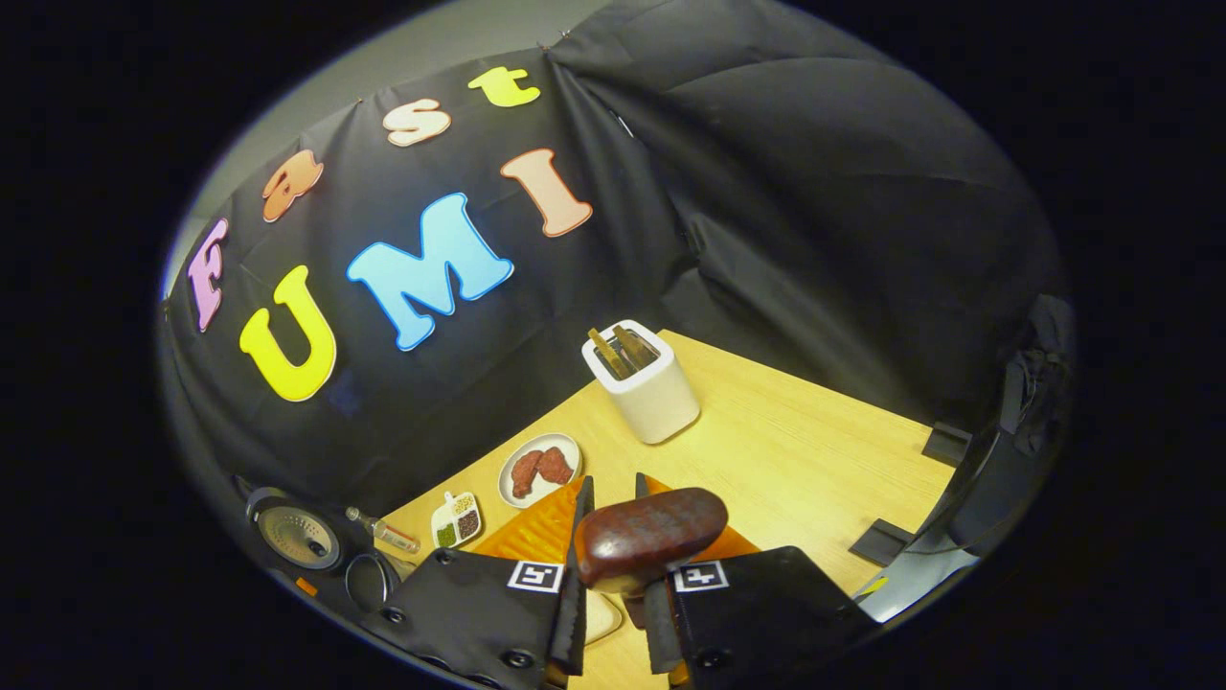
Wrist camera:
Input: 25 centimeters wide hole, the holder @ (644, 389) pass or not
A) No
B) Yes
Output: B) Yes
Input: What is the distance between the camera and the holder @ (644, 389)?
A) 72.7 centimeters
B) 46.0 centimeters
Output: B) 46.0 centimeters
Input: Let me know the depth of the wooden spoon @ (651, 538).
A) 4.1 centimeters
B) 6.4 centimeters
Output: B) 6.4 centimeters
